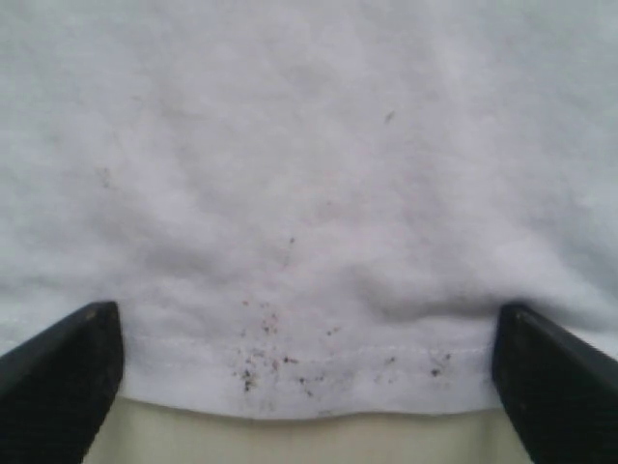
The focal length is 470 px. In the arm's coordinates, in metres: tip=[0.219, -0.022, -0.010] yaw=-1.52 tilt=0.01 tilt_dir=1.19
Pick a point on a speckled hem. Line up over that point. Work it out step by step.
Speckled hem: at (309, 371)
Going straight down, the gripper lands at: (313, 337)
Offset right in the picture ≈ -0.001 m
Offset up in the picture ≈ -0.008 m
Picture right, in the arm's axes = (cos(yaw), sin(yaw)) = (cos(-1.52), sin(-1.52)) = (0.051, -0.999)
Picture up, in the arm's axes = (-sin(yaw), cos(yaw)) = (0.999, 0.051)
Move = offset right × picture right + offset up × picture up = -0.001 × (0.051, -0.999) + (-0.008) × (0.999, 0.051) = (-0.008, 0.001) m
Goal = tip + move = (0.219, -0.022) + (-0.008, 0.001) = (0.211, -0.021) m
Distance to move = √((-0.008)² + 0.001²) = 0.008 m
Lined up before moving (within 0.02 m)? 0.008 < 0.02, so yes
